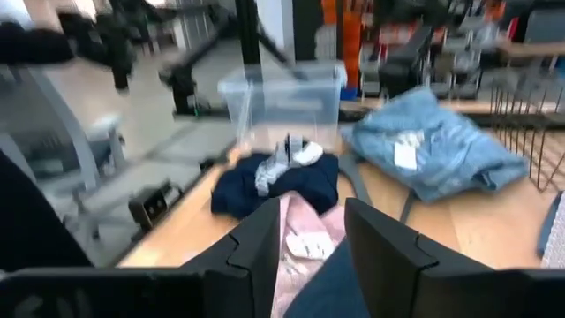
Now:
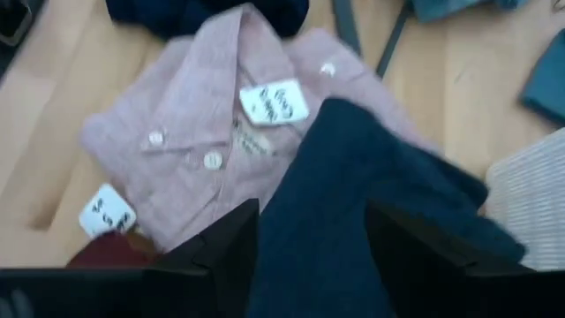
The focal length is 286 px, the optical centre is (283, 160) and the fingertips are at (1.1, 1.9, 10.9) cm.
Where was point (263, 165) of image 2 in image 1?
[301, 282]
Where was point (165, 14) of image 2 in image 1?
[243, 207]
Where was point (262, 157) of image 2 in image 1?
[300, 277]
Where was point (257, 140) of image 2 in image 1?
[297, 267]
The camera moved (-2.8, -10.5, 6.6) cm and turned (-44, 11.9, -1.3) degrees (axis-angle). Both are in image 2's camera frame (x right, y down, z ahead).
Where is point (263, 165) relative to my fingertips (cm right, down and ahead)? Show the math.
Match in image 1: (301, 282)
Lens distortion: small
Without the rotation = (301, 282) rotated by (44, -11.9, 1.3) degrees = (238, 50)
Disparity in y = 50 - 165 = -115 px
Pixels from centre = 50 - 160 = -110 px
Depth = (focal length * move down - pixels from centre * move ahead) / disparity = (286 * (-10.5) - (-110) * 6.6) / (-115) = (-3003 - (-726)) / (-115) = -2277 / (-115) = 19.8 cm
Right of the camera = (x - centre x) * depth / focal length = (263 - 283) * 19.8 / 286 = -1.4 cm
Down from the camera = (y - centre y) * depth / focal length = (165 - 160) * 19.8 / 286 = 0.3 cm
From the fingertips = (right, down, depth) - fingertips = (-1.4, 0.3, 19.8) - (1.1, 1.9, 10.9) = (-2.5, -1.6, 8.9) cm
Between the fingers? no
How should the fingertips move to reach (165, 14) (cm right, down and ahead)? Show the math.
Match in image 1: (243, 207)
Lens distortion: small
Without the rotation = (243, 207) rotated by (44, -11.9, 1.3) degrees = (163, -46)
Disparity in y = -46 - 14 = -60 px
Pixels from centre = -46 - 160 = -206 px
Depth = (focal length * move down - pixels from centre * move ahead) / disparity = (286 * (-10.5) - (-206) * 6.6) / (-60) = (-3003 - (-1359.6)) / (-60) = -1643.4 / (-60) = 27.4 cm
Right of the camera: about -11.4 cm
Down from the camera: about -14.2 cm
From the fingertips = (right, down, depth) - fingertips = (-11.4, -14.2, 27.4) - (1.1, 1.9, 10.9) = (-12.5, -16.1, 16.5) cm
Between the fingers? no
